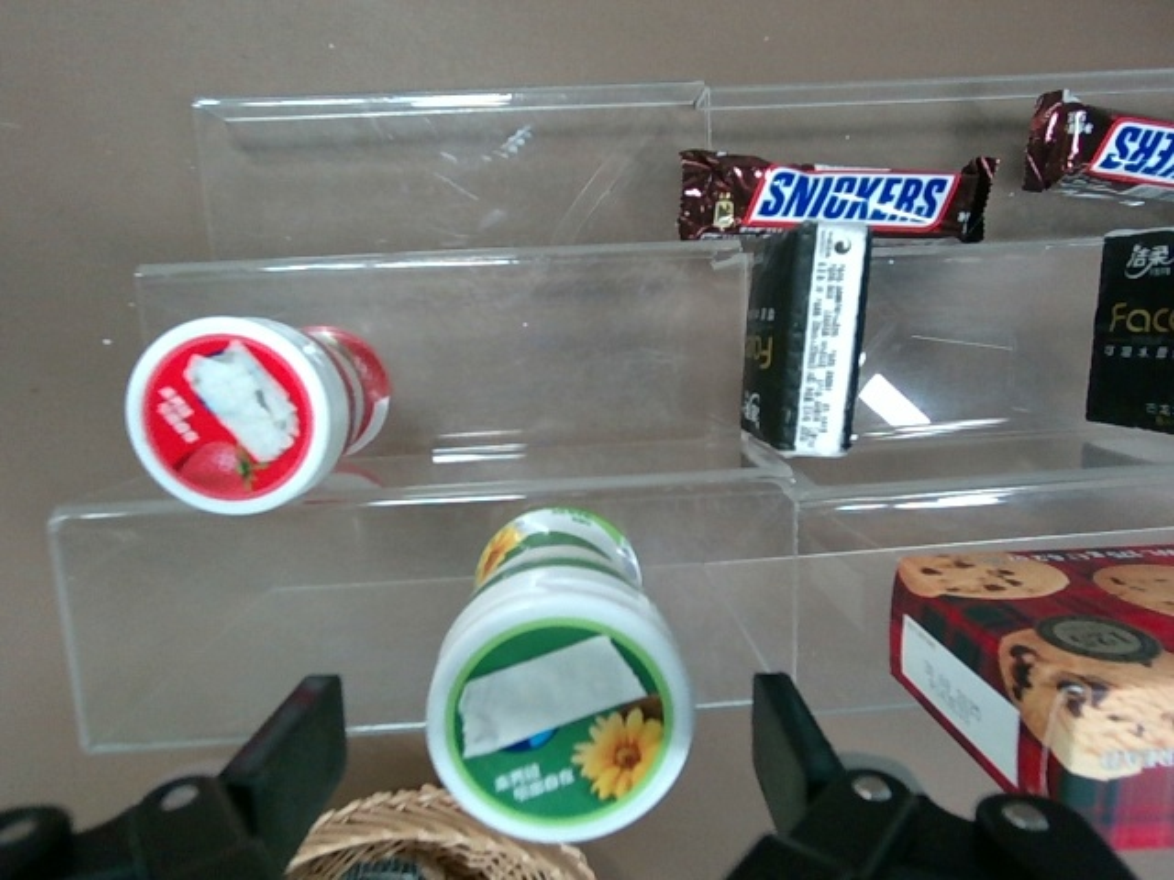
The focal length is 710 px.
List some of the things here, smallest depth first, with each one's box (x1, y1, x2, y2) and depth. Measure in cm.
1. white bottle green lid: [427, 559, 693, 842]; 13.9 cm
2. red cookie box: [890, 546, 1174, 849]; 15.6 cm
3. white bottle red lid: [125, 317, 391, 515]; 18.9 cm
4. black small box: [741, 222, 871, 456]; 22.3 cm
5. clear acrylic display rack: [50, 72, 1174, 750]; 23.0 cm
6. black small box: [1086, 229, 1174, 433]; 26.2 cm
7. Snickers bar: [679, 150, 998, 242]; 31.5 cm
8. Snickers bar: [1024, 90, 1174, 202]; 31.7 cm

